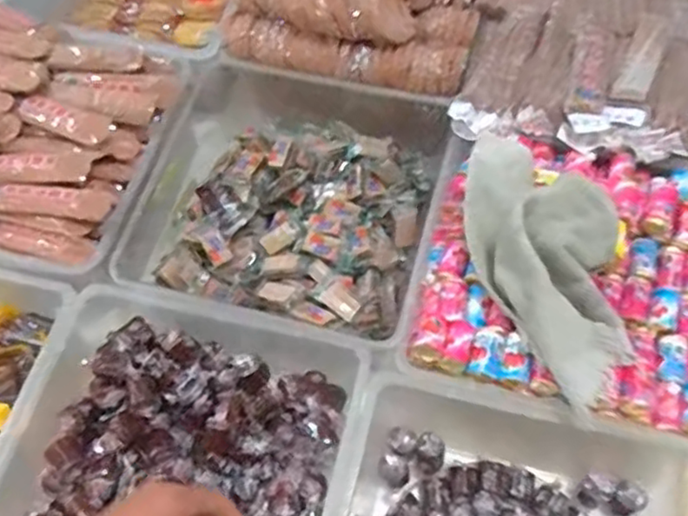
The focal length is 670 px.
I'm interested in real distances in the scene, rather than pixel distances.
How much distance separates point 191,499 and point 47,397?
0.231 meters

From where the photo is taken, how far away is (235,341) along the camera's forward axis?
26.60 inches

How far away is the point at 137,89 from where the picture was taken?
718 mm

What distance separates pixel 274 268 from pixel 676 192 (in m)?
0.403

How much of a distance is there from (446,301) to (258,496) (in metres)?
0.270

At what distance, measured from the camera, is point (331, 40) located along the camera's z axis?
71.3 cm

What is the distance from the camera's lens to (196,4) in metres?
0.854

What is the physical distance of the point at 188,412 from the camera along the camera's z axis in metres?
0.674

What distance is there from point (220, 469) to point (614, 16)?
62.5 cm

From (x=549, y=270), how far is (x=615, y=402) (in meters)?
0.123

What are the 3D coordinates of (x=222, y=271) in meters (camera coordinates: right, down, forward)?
(-0.128, 0.014, 0.705)

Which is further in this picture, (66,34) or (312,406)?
(66,34)

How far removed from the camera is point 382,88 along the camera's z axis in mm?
726

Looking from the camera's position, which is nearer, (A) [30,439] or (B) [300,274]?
(A) [30,439]

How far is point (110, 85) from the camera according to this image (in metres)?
0.718

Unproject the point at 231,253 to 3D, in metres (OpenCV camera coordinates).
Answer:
(-0.122, -0.005, 0.724)

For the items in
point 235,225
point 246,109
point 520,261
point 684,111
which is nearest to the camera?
point 520,261

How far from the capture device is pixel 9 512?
58.0cm

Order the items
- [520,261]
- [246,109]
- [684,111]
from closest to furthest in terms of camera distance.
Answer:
[520,261] → [684,111] → [246,109]

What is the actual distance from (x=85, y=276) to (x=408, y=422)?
358 millimetres

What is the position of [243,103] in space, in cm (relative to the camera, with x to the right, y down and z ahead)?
(-12.9, -19.8, 85.6)

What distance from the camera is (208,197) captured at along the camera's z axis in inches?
29.32
